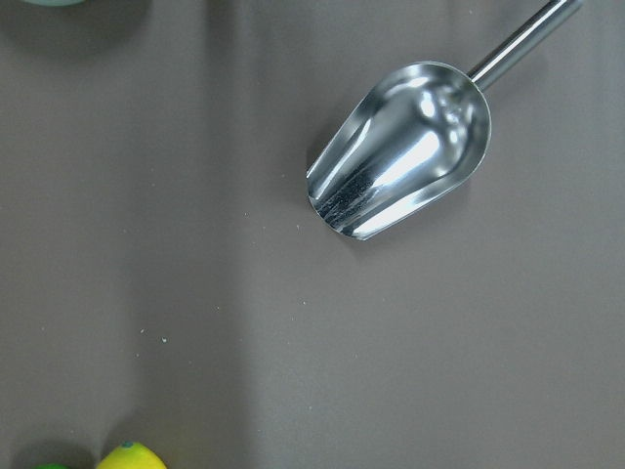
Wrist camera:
**Question:** Depth to the metal scoop near (400, 166), please. Measure in millimetres.
**Answer:** 348 millimeters

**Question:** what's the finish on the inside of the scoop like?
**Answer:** it's smooth and shiny, with bright reflections and highlights.

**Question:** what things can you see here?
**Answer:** a shiny metal scoop, part of a yellow rounded object with a green tip, a bit of something green beside it, and the edge of a pale green item at the top left, all on a grey surface.

**Question:** What's the camera depth reading for the point at (497, 348)? Measure in millimetres.
**Answer:** 376 millimeters

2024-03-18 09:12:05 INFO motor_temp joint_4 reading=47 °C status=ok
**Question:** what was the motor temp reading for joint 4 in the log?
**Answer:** the log gives joint 4's motor temp as 47 °c.

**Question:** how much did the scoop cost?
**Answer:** i can't tell the price of the scoop from a photo.

**Question:** How far is the point at (19, 348) from me, looking through this camera? Measure in millimetres.
**Answer:** 367 millimeters

